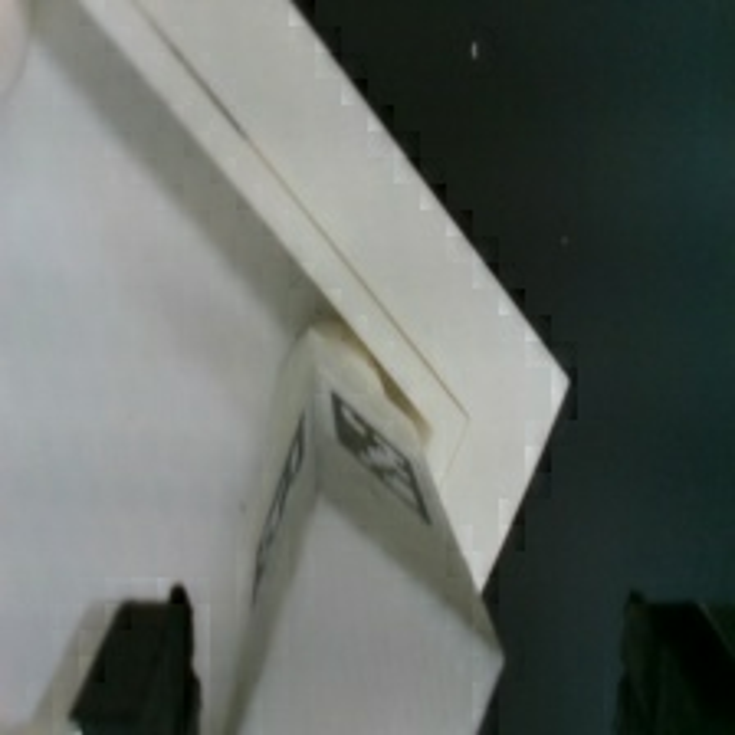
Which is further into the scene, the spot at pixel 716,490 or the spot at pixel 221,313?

The spot at pixel 716,490, it's more distant.

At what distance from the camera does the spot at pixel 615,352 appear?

About 17.2 cm from the camera.

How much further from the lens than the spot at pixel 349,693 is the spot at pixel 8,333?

The gap is 7.3 cm.

